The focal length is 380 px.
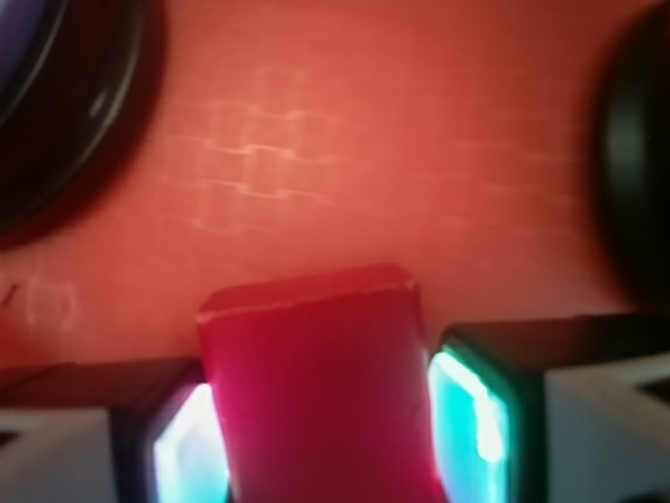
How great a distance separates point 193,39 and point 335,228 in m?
0.049

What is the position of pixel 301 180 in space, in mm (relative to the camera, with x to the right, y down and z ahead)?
(-7, -14, 77)

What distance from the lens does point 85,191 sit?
2.91 inches

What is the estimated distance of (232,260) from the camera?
0.251 ft

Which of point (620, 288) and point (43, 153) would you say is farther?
point (620, 288)

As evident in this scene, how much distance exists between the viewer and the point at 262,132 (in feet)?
0.252

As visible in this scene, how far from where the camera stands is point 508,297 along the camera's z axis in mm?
81

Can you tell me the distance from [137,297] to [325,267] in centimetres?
3.9

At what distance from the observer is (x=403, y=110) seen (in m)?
0.079

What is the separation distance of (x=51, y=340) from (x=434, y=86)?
96mm

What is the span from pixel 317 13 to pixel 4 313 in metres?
0.091

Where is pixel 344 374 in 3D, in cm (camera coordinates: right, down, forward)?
(0.2, 2.0, 6.3)

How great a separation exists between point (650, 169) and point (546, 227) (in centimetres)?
2.2

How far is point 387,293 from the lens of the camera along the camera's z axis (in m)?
0.062

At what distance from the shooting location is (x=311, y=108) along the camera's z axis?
0.254 ft

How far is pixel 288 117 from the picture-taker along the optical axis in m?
0.077

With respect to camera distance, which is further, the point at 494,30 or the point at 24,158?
the point at 494,30

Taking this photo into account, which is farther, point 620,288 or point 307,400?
point 620,288

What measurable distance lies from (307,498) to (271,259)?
0.044 m

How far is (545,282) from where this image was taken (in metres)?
0.082

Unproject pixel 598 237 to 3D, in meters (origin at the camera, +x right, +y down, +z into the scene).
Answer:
(0.058, -0.003, 0.082)
